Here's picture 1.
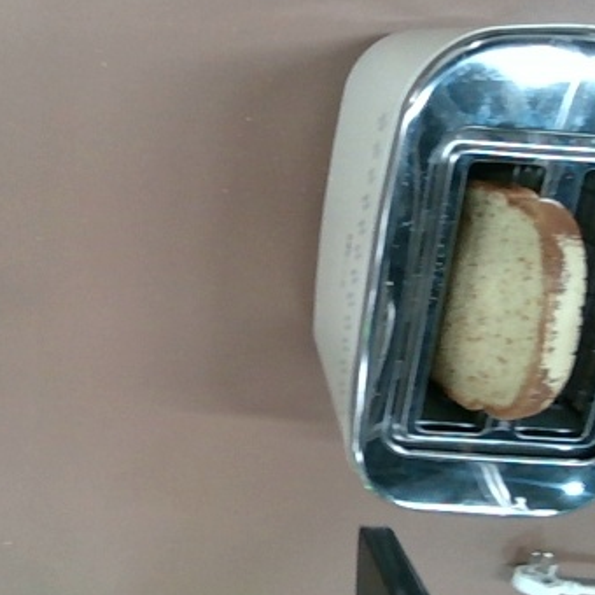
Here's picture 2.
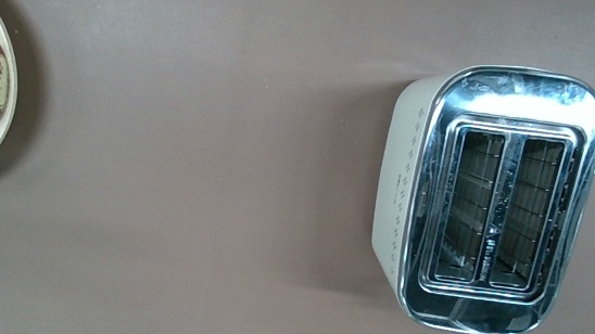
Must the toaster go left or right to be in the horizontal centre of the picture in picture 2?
left

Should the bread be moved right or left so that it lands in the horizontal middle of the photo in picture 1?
left

